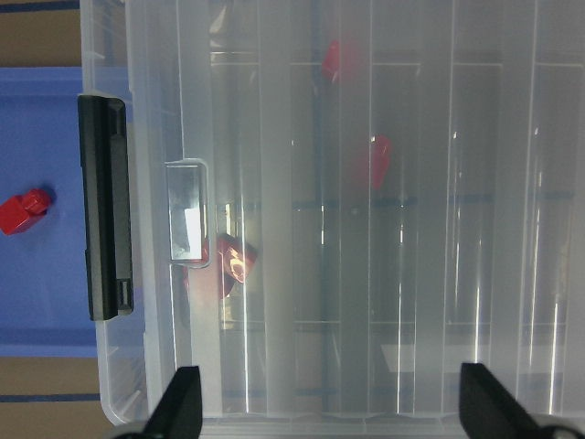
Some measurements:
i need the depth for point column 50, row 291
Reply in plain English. The depth is 51.9 cm.
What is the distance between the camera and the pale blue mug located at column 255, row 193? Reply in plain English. There isn't a pale blue mug in this view.
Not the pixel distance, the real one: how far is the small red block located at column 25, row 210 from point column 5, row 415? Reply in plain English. Estimated: 27.7 cm.
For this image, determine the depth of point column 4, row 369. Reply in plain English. Estimated at 53.3 cm.
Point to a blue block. This image doesn't seem to have a blue block in it.
